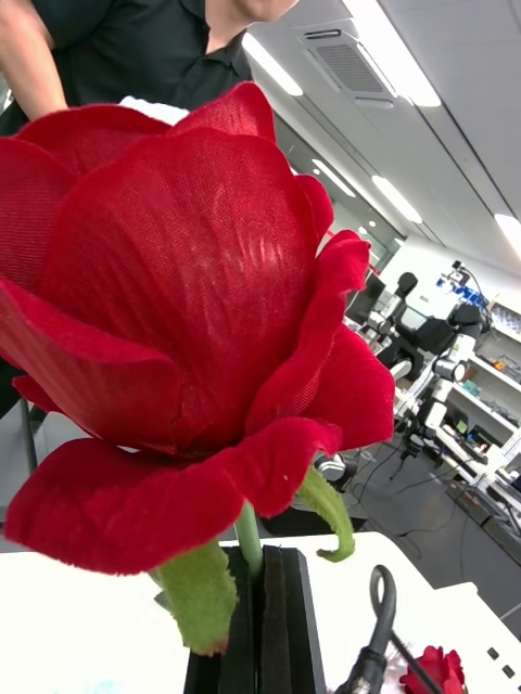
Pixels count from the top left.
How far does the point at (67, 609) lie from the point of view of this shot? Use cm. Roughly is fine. It's 39 cm away.
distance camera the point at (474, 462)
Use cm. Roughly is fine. Somewhere near 289 cm.
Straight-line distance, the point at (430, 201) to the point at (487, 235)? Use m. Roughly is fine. Approximately 0.86 m.
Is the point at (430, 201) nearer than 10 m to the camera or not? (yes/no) Yes
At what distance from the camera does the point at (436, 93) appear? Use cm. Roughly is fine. It's roughly 357 cm from the lens.
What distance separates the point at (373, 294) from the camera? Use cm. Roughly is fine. It's about 347 cm away.
